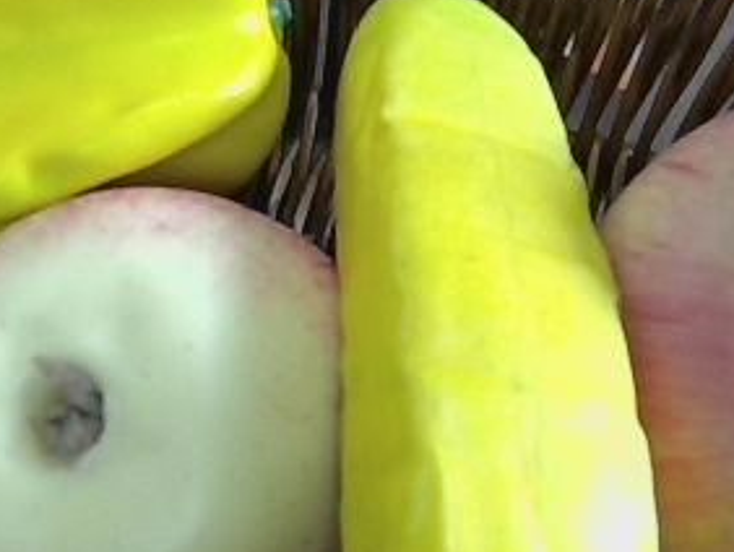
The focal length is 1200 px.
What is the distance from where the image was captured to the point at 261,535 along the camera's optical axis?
16.0 centimetres

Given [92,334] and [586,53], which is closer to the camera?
[92,334]

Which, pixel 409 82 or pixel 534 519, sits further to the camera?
pixel 409 82

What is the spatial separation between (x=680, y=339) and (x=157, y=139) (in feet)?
0.275

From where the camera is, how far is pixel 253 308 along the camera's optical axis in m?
0.168

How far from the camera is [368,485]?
146 mm

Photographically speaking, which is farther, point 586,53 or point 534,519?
point 586,53

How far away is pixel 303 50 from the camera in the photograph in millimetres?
239

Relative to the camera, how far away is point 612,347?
156 mm

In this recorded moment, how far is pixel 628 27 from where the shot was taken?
0.226 meters

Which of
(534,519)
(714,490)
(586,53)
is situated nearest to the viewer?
(534,519)

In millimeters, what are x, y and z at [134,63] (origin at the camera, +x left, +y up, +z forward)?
(36, 33, 186)

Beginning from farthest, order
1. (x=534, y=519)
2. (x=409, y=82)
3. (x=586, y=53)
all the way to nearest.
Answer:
(x=586, y=53) > (x=409, y=82) > (x=534, y=519)

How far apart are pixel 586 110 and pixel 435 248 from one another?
0.300 ft

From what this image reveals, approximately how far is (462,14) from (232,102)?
0.041 metres

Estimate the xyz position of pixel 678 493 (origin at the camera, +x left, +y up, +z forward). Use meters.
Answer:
(-0.041, -0.029, 0.159)

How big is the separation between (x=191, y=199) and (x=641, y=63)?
95 mm

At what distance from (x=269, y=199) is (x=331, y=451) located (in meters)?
0.087

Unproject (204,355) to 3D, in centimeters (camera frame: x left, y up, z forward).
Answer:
(2.2, -1.1, 16.3)

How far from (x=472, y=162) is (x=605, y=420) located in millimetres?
44

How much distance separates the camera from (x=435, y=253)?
0.157 meters

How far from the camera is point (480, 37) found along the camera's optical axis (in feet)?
0.647

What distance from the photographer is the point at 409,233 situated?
0.525 ft
